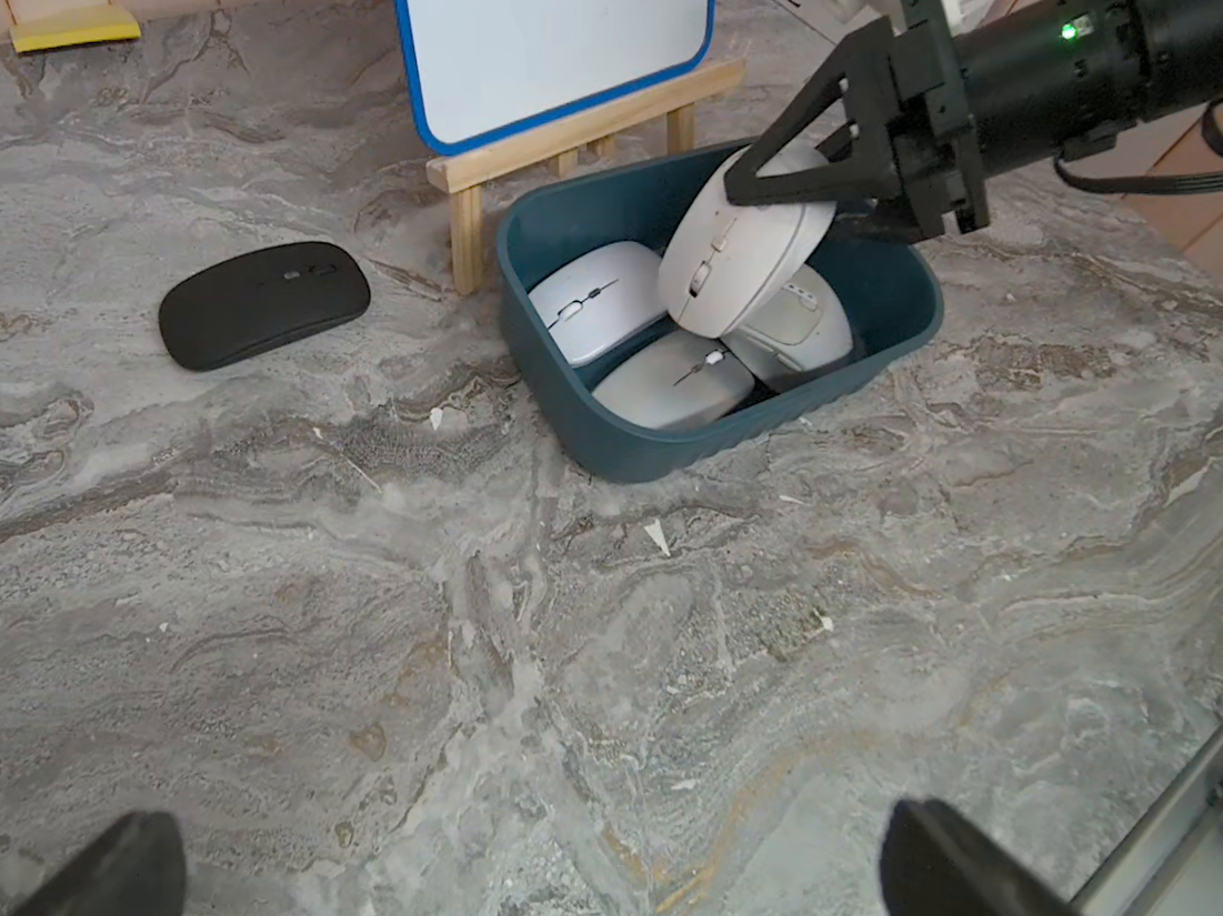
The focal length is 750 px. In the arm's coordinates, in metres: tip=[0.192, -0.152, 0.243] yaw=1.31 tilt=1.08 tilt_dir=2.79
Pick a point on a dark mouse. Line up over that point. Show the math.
Dark mouse: at (281, 293)
Going straight down, the gripper lands at: (441, 910)
Gap right in the image ~ -0.103 m
Gap up in the image ~ 0.261 m
Image right, in the arm's axes = (cos(yaw), sin(yaw)) = (cos(1.31), sin(1.31)) = (0.258, 0.966)
Image up, in the arm's axes = (-sin(yaw), cos(yaw)) = (-0.966, 0.258)
Move = gap right * image right + gap up * image up = -0.103 * (0.258, 0.966) + 0.261 * (-0.966, 0.258) = (-0.279, -0.032) m
Goal = tip + move = (0.192, -0.152) + (-0.279, -0.032) = (-0.087, -0.184) m
Length of the move = sqrt((-0.279)**2 + (-0.032)**2) = 0.281 m
Lined up before moving (within 0.02 m)? 0.281 >= 0.02, so no
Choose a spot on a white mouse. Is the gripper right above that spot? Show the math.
White mouse: at (733, 257)
Going straight down, the gripper lands at: (441, 910)
Gap right in the image ~ 0.119 m
Gap up in the image ~ 0.244 m
Image right, in the arm's axes = (cos(yaw), sin(yaw)) = (cos(1.31), sin(1.31)) = (0.258, 0.966)
Image up, in the arm's axes = (-sin(yaw), cos(yaw)) = (-0.966, 0.258)
Move = gap right * image right + gap up * image up = 0.119 * (0.258, 0.966) + 0.244 * (-0.966, 0.258) = (-0.205, 0.178) m
Goal = tip + move = (0.192, -0.152) + (-0.205, 0.178) = (-0.013, 0.026) m
Length of the move = sqrt((-0.205)**2 + 0.178**2) = 0.271 m
Lined up (within 0.02 m)? 0.271 >= 0.02, so no
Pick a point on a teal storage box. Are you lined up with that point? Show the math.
Teal storage box: at (563, 219)
Going straight down, the gripper lands at: (441, 910)
Gap right in the image ~ 0.047 m
Gap up in the image ~ 0.312 m
Image right, in the arm's axes = (cos(yaw), sin(yaw)) = (cos(1.31), sin(1.31)) = (0.258, 0.966)
Image up, in the arm's axes = (-sin(yaw), cos(yaw)) = (-0.966, 0.258)
Move = gap right * image right + gap up * image up = 0.047 * (0.258, 0.966) + 0.312 * (-0.966, 0.258) = (-0.289, 0.126) m
Goal = tip + move = (0.192, -0.152) + (-0.289, 0.126) = (-0.097, -0.026) m
Length of the move = sqrt((-0.289)**2 + 0.126**2) = 0.315 m
Lined up (within 0.02 m)? 0.315 >= 0.02, so no
